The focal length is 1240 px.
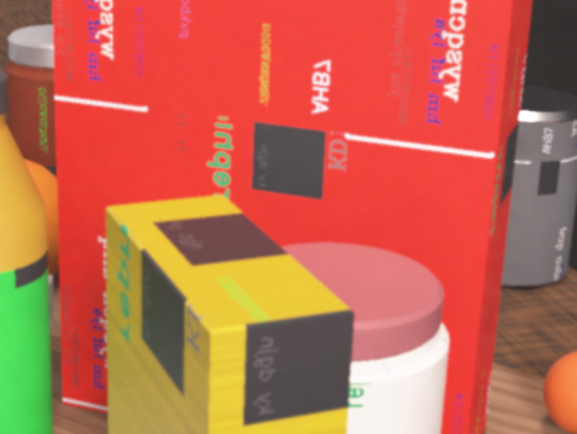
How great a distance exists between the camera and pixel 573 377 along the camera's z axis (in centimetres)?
56.8

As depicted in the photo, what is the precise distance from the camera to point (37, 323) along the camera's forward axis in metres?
0.49

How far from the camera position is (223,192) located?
52.7 centimetres

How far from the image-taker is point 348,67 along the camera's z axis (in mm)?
491

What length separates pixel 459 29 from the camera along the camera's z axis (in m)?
0.47

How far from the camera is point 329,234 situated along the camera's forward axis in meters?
0.52

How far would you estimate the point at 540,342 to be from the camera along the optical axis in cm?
68.0

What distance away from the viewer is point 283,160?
0.51 metres
